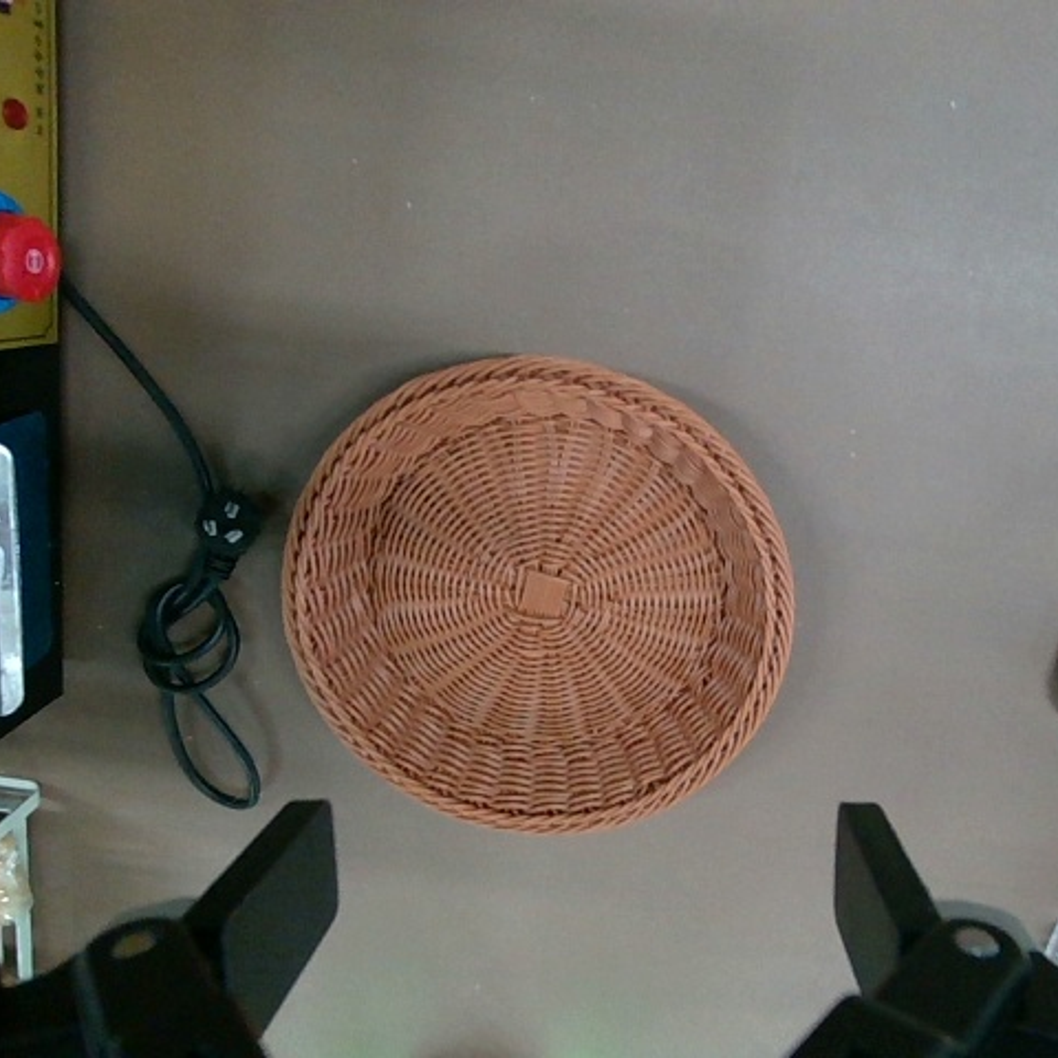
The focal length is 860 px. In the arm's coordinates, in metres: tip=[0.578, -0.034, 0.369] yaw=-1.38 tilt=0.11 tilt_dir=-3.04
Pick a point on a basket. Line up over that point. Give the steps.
Basket: at (541, 578)
Spot straight below the gripper: (637, 463)
Error right in the picture ≈ -0.060 m
Error up in the picture ≈ -0.071 m
Picture right, in the arm's axes = (cos(yaw), sin(yaw)) = (cos(-1.38), sin(-1.38)) = (0.190, -0.982)
Picture up, in the arm's axes = (-sin(yaw), cos(yaw)) = (0.982, 0.190)
Move = error right × picture right + error up × picture up = -0.060 × (0.190, -0.982) + (-0.071) × (0.982, 0.190) = (-0.081, 0.045) m
Target = tip + move = (0.578, -0.034) + (-0.081, 0.045) = (0.497, 0.011) m
Distance to move = √((-0.081)² + 0.045²) = 0.093 m
Already lined up (within 0.02 m)? 0.093 ≥ 0.02, so no
